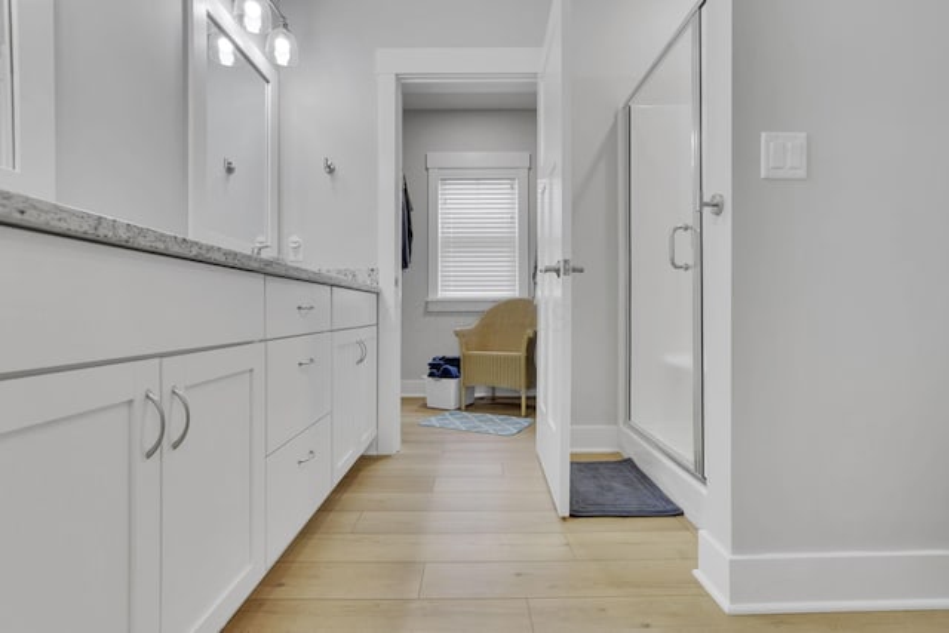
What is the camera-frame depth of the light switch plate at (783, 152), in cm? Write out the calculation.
Edge pixels: (783, 131), (783, 179)
Physical span across the line of sight ≈ 11.6 cm
Apparent span = 179 - 131 = 48 px
Focal length ≈ 500 px
Depth = focal length · physical span / apparent span = 500 · 11.6 / 48 = 120.8 cm
